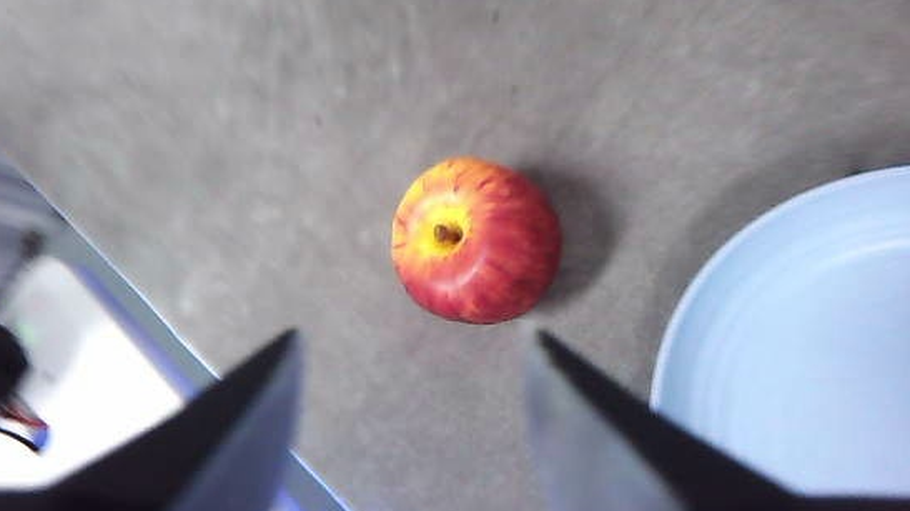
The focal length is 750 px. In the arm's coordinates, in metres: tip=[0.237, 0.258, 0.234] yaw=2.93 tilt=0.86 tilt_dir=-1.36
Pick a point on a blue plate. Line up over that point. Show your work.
Blue plate: at (822, 338)
Where the gripper would land: (634, 445)
Offset right in the picture ~ 0.078 m
Offset up in the picture ~ 0.039 m
Picture right, in the arm's axes = (cos(yaw), sin(yaw)) = (cos(2.93), sin(2.93)) = (-0.978, 0.210)
Picture up, in the arm's axes = (-sin(yaw), cos(yaw)) = (-0.210, -0.978)
Move = offset right * picture right + offset up * picture up = 0.078 * (-0.978, 0.210) + 0.039 * (-0.210, -0.978) = (-0.084, -0.022) m
Target = tip + move = (0.237, 0.258) + (-0.084, -0.022) = (0.153, 0.236) m
Length of the move = sqrt((-0.084)**2 + (-0.022)**2) = 0.087 m
Lined up before the move (within 0.02 m)? 0.087 >= 0.02, so no
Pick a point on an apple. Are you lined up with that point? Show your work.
Apple: at (476, 238)
Where the gripper would land: (634, 445)
Offset right in the picture ~ -0.045 m
Offset up in the picture ~ 0.077 m
Picture right, in the arm's axes = (cos(yaw), sin(yaw)) = (cos(2.93), sin(2.93)) = (-0.978, 0.210)
Picture up, in the arm's axes = (-sin(yaw), cos(yaw)) = (-0.210, -0.978)
Move = offset right * picture right + offset up * picture up = -0.045 * (-0.978, 0.210) + 0.077 * (-0.210, -0.978) = (0.028, -0.085) m
Target = tip + move = (0.237, 0.258) + (0.028, -0.085) = (0.265, 0.173) m
Length of the move = sqrt(0.028**2 + (-0.085)**2) = 0.089 m
Lined up (within 0.02 m)? 0.089 >= 0.02, so no
